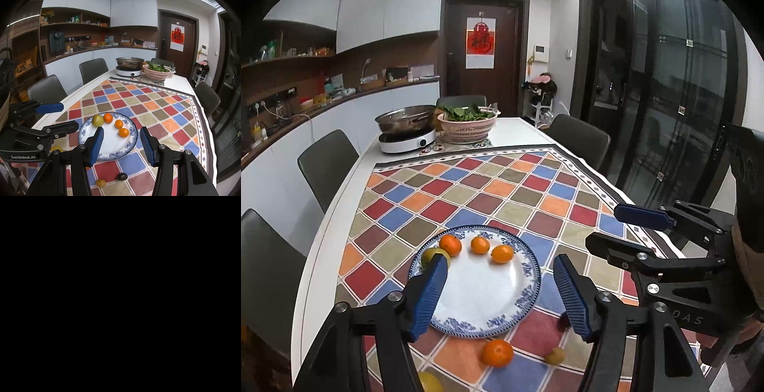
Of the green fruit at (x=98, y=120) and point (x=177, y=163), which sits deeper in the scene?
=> green fruit at (x=98, y=120)
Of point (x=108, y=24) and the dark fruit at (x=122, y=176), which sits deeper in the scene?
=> point (x=108, y=24)
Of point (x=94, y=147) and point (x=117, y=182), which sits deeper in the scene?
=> point (x=117, y=182)
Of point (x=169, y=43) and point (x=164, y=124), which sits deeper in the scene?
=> point (x=169, y=43)
